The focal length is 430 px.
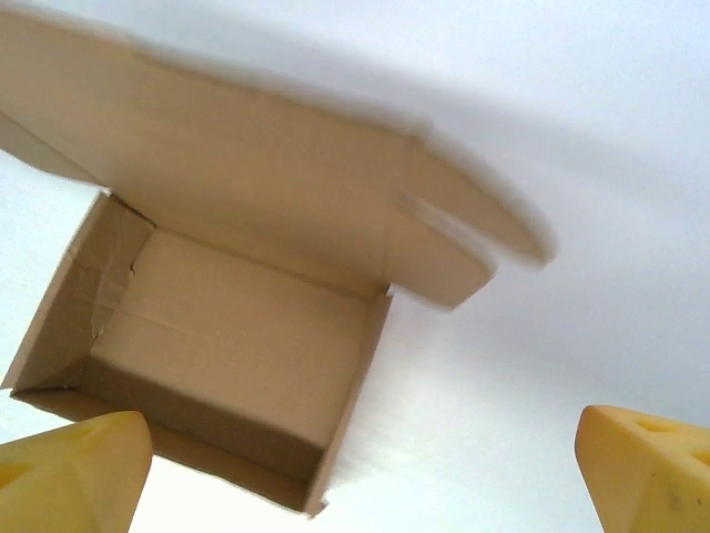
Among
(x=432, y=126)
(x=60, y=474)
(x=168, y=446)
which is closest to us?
(x=60, y=474)

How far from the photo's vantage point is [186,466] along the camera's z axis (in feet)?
0.636

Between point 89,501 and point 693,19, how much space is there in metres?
0.373

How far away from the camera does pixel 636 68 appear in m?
0.259

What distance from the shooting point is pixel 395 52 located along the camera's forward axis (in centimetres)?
26.7

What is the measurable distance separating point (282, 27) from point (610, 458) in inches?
11.23

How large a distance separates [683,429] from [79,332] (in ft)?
0.786

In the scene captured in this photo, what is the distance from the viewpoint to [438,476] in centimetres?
21.0

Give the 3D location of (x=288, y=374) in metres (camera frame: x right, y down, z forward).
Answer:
(-0.035, 0.056, 0.223)

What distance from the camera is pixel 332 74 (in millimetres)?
264

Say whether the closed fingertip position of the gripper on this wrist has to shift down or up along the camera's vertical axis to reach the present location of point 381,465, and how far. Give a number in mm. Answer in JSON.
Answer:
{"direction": "down", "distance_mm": 62}

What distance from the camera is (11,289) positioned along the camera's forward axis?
23.8 cm

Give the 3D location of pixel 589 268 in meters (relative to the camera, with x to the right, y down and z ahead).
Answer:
(0.125, 0.001, 0.231)

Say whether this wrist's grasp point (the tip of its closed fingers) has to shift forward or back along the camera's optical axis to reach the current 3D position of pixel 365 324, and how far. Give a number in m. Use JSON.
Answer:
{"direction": "forward", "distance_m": 0.133}

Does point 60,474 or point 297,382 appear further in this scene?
point 297,382

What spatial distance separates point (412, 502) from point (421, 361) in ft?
0.220

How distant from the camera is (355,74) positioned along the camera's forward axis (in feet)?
0.866

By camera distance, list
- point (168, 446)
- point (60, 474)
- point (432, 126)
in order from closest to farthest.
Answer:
point (60, 474), point (168, 446), point (432, 126)

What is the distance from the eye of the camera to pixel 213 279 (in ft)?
0.775

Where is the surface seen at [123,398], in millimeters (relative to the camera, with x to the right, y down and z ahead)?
(-121, 68, 222)

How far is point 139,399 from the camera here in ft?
0.727

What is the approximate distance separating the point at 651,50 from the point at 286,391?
0.294 m

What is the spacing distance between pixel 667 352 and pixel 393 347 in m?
0.140

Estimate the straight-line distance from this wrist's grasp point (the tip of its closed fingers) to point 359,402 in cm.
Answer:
12.9

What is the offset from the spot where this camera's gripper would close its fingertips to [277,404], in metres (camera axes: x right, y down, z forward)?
(-0.041, 0.035, 0.126)

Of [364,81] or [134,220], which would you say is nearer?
[134,220]
